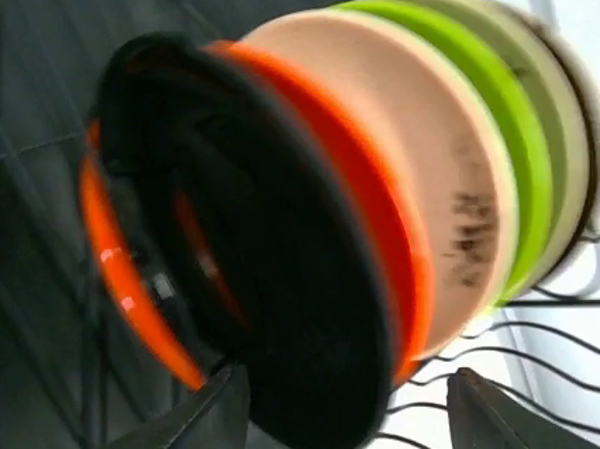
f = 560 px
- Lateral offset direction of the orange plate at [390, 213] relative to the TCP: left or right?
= right
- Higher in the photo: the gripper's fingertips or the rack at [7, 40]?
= the rack at [7, 40]
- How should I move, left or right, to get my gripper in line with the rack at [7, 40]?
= left
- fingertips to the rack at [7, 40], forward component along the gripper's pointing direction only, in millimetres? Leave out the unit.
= 147
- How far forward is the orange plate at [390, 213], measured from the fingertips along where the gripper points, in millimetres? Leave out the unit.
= 47
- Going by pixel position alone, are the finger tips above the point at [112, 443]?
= yes
